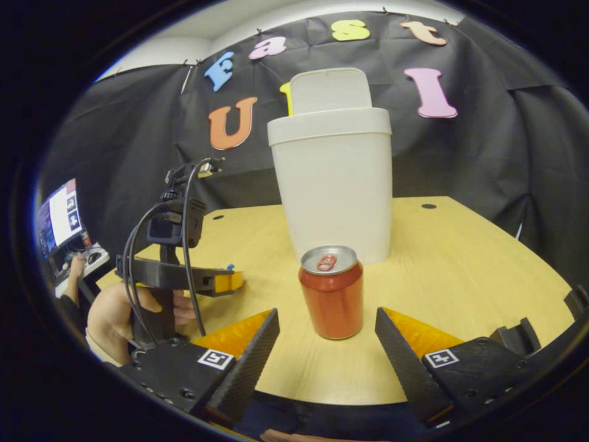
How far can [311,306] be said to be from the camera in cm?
18.2

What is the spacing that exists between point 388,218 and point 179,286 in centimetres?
32.7

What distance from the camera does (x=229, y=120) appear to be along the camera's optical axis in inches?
33.98

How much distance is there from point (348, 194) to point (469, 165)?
0.667 m

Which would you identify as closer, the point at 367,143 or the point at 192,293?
the point at 192,293

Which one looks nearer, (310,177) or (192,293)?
(192,293)

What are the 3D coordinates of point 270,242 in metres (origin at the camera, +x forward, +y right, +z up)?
(0.504, -0.062, -0.063)

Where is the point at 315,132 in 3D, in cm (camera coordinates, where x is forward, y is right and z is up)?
(26.4, 2.6, 15.0)

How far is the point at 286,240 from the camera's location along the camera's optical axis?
0.500 m

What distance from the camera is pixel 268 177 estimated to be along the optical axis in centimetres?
88.8

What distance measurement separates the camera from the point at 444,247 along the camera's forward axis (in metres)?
0.310

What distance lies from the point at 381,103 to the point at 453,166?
0.405 metres

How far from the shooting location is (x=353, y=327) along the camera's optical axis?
18.0 cm

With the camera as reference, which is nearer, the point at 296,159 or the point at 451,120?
the point at 296,159

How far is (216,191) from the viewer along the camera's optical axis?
1026mm

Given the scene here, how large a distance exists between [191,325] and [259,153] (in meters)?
0.825

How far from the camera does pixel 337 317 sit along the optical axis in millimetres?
172
